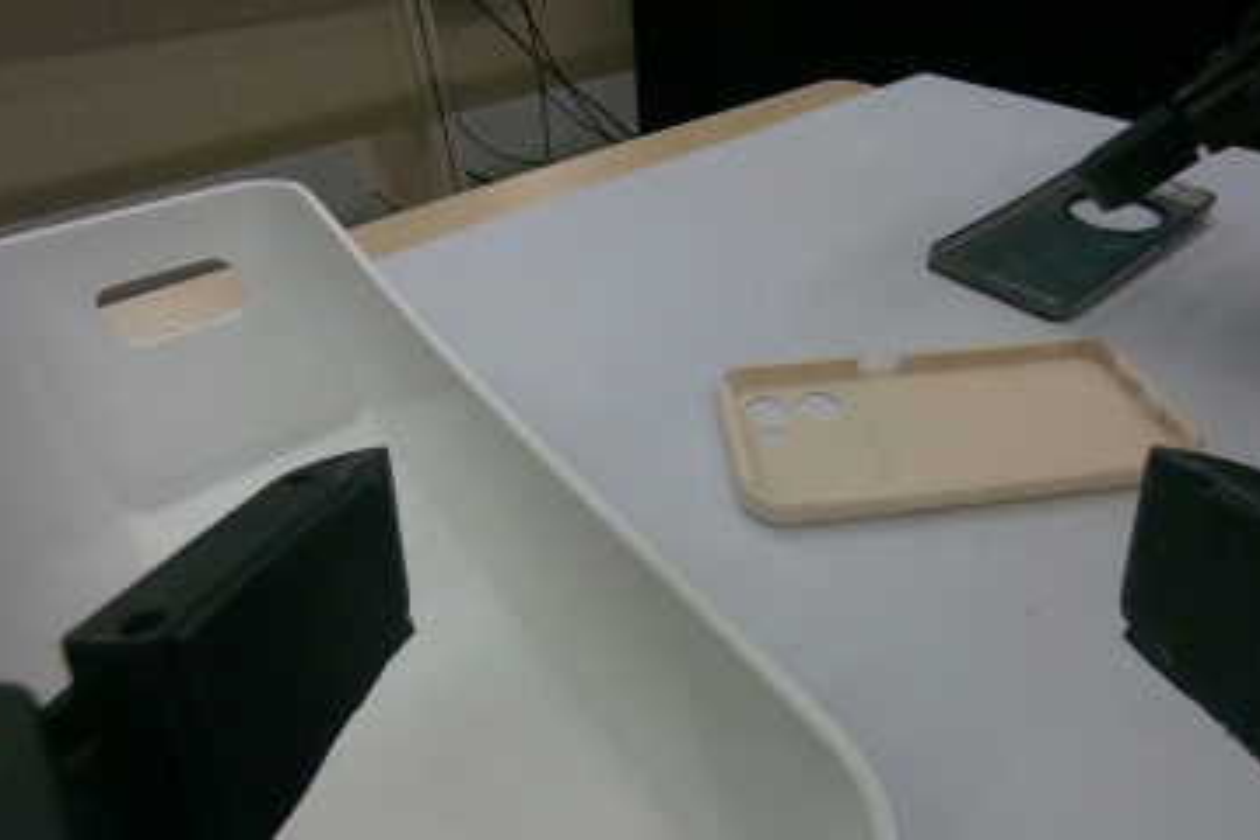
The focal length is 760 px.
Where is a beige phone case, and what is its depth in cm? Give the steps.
Pixel: (957, 432)
Edges: (725, 449), (1179, 413)
Apparent size = √((1179 - 725)² + (449 - 413)²) = 455 px
Actual size ≈ 17.6 cm
Distance from the camera = focal length · actual size / apparent size = 760 · 17.6 / 455 = 29.4 cm
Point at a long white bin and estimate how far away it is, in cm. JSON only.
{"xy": [488, 421], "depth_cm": 16.4}
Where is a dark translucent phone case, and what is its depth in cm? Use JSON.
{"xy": [1058, 253], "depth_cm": 39.0}
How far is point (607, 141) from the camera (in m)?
2.11
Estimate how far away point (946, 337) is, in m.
0.35
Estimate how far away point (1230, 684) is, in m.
0.08
